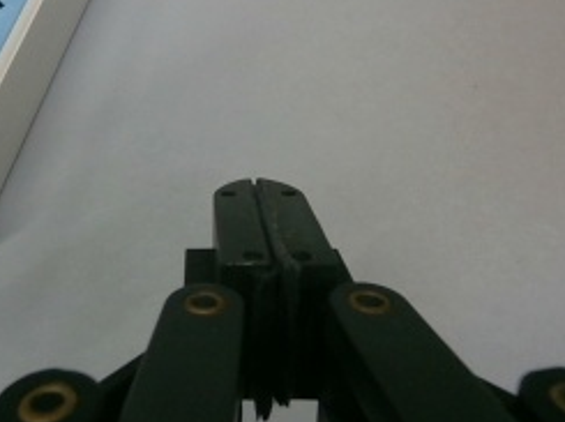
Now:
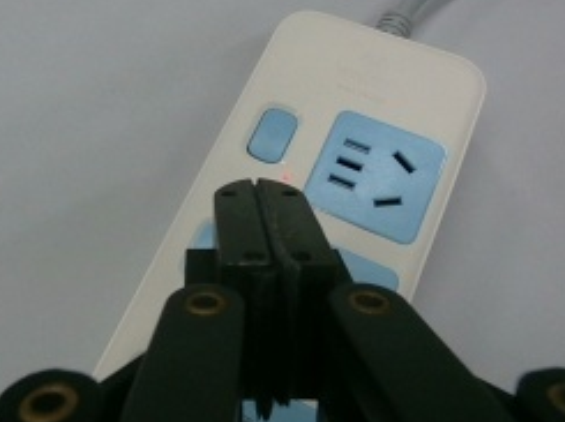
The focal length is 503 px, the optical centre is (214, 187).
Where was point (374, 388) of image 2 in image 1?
on the gripper
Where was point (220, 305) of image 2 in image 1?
on the gripper
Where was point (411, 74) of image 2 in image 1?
out of view
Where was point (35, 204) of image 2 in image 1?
out of view
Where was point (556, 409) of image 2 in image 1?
on the gripper
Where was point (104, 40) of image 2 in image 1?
out of view
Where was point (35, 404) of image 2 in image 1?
on the gripper
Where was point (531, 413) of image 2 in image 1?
on the gripper
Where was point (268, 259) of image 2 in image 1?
on the gripper
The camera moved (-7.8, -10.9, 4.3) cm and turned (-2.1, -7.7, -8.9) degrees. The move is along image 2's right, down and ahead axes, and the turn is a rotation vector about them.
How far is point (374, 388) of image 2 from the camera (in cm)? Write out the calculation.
Same point in image 1: it moves with the camera, so can't triangulate
Estimated depth ≈ 5.7 cm
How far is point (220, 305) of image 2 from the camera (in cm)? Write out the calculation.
Same point in image 1: it moves with the camera, so can't triangulate
Estimated depth ≈ 7.1 cm
